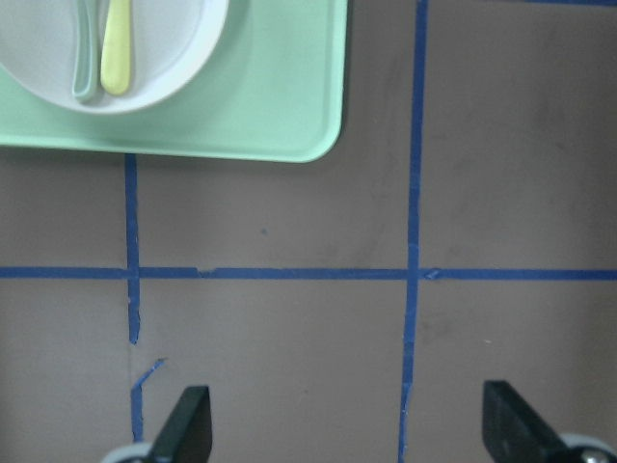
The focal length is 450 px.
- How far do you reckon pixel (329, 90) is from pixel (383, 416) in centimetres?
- 30.2 cm
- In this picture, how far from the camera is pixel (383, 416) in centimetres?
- 42.4 cm, roughly.
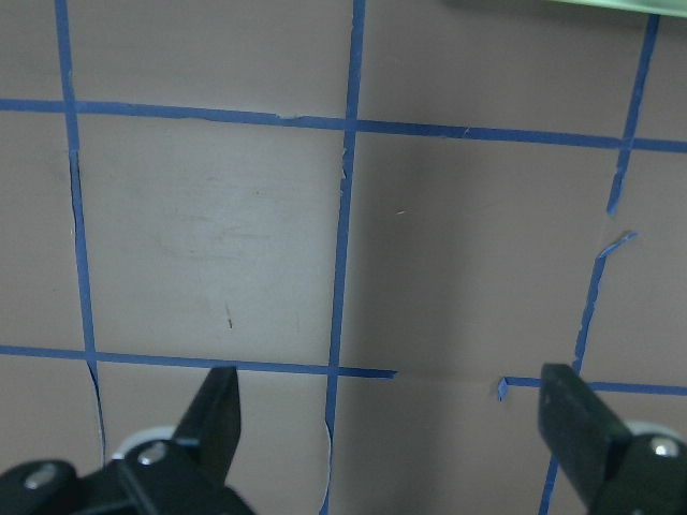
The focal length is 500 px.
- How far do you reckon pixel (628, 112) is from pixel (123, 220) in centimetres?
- 44.9 cm
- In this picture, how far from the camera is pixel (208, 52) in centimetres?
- 41.1 cm, roughly.
